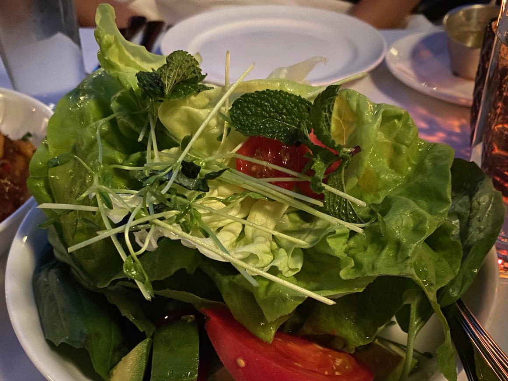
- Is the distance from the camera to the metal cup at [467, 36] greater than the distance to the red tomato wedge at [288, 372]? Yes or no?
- yes
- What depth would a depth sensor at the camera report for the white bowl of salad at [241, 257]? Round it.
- 10 inches
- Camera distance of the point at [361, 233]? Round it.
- 10 inches
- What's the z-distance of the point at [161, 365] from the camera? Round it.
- 10 inches
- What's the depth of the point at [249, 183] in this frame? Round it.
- 10 inches
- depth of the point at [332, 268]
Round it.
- 10 inches
